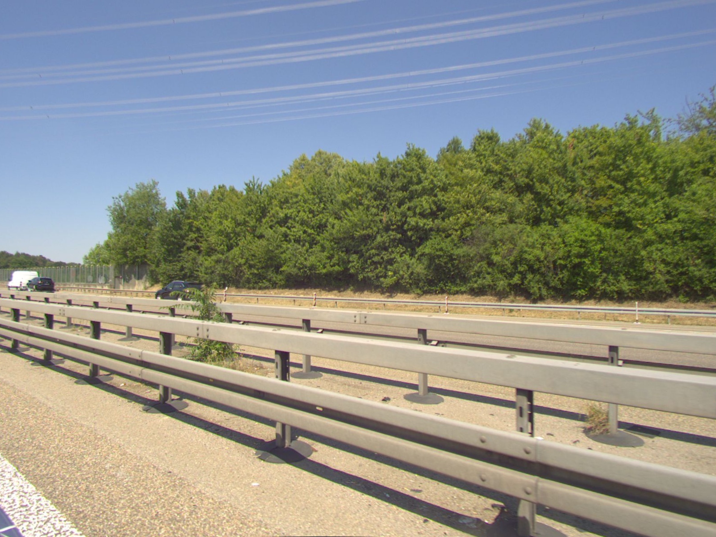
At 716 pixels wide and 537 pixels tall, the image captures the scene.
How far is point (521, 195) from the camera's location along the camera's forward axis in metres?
39.3

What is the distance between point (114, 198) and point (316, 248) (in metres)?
31.6

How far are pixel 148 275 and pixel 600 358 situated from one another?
183 feet

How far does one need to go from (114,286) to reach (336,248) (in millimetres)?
34128

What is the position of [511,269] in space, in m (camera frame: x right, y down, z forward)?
(10.51, 0.05, 31.62)

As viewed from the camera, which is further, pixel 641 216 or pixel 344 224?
pixel 344 224

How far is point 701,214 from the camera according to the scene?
90.5ft

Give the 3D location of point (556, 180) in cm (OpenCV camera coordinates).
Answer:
(1371, -597, 3215)

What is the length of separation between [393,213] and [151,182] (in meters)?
38.1

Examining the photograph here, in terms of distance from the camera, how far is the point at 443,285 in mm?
34693

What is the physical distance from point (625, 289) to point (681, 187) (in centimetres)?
830

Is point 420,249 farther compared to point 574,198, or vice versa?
point 420,249

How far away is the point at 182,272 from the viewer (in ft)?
162

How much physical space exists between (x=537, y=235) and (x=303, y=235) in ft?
70.8

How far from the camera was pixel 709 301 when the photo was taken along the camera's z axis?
27078 mm

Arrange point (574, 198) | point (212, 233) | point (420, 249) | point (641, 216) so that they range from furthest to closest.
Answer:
point (212, 233), point (420, 249), point (574, 198), point (641, 216)

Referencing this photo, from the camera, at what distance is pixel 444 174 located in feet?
121

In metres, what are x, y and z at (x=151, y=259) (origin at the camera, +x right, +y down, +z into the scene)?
(-25.89, -1.06, 54.16)

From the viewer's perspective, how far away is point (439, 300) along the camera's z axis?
33860 mm

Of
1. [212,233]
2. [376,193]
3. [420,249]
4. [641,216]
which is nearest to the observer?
[641,216]

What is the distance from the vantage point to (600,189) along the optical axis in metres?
31.1

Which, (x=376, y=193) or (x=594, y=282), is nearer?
(x=594, y=282)

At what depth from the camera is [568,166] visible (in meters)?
33.5
